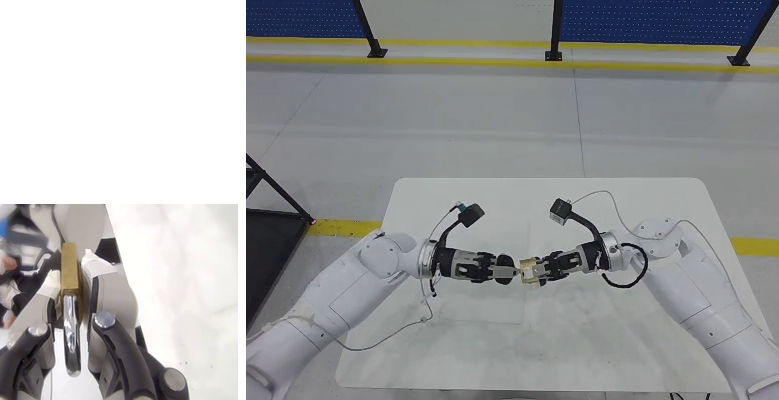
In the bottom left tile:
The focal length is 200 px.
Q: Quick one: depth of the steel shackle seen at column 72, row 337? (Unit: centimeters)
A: ~9 centimeters
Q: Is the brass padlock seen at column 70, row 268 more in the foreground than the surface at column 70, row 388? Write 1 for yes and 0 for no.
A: 1
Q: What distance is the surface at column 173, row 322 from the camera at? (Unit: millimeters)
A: ~314 millimeters
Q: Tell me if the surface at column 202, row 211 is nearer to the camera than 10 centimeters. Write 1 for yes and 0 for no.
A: 0
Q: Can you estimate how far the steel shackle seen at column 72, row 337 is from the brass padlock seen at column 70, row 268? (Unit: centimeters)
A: ~4 centimeters
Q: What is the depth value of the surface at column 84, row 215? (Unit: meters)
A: ~0.12 meters
